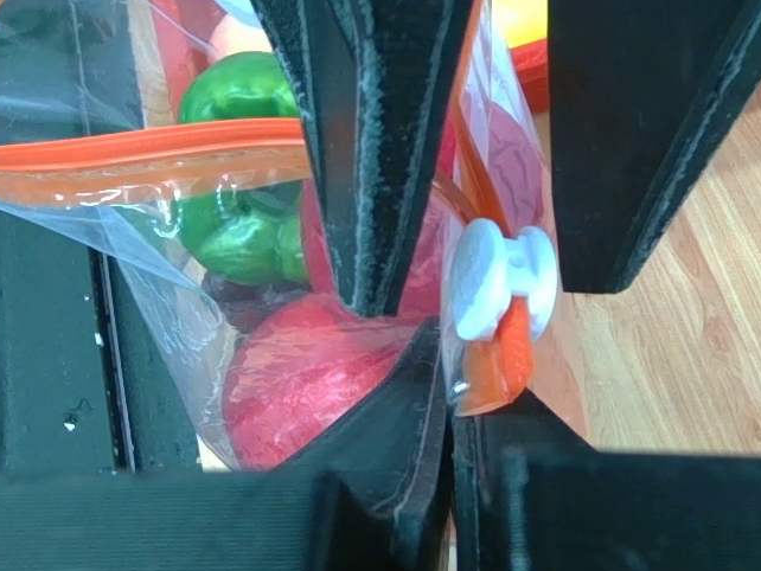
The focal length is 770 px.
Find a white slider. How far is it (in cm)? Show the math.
Location: (505, 268)
Edge pixels: (449, 280), (557, 276)
Apparent span = sqrt((557 - 449)^2 + (280 - 276)^2) = 108 px
Real span: about 1.4 cm
Distance = focal length * real span / apparent span = 770 * 1.4 / 108 = 10.0 cm
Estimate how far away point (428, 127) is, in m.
0.077
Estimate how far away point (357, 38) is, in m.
0.068
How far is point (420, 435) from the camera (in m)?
0.091
